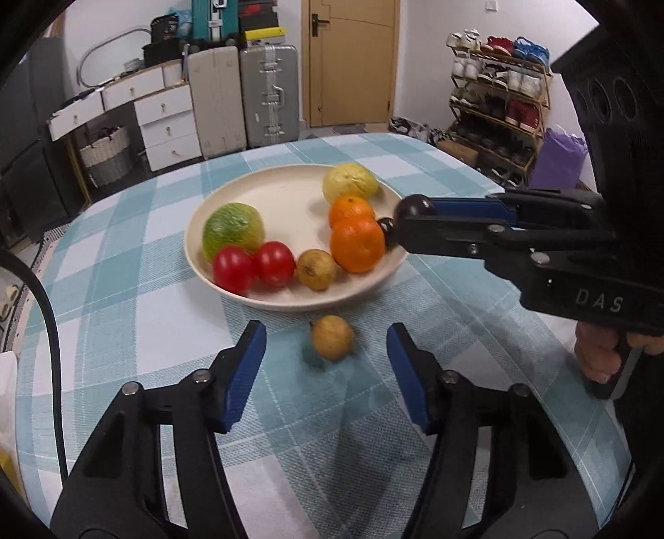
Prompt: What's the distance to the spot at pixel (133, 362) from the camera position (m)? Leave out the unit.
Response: 0.140

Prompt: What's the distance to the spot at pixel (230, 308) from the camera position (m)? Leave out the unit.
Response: 0.183

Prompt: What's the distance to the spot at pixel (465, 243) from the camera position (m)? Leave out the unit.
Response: 0.091

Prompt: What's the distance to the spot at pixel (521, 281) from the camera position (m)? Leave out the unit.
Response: 0.063

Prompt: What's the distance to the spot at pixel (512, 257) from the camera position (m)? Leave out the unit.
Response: 0.067

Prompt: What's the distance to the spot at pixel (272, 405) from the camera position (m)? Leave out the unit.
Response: 0.131

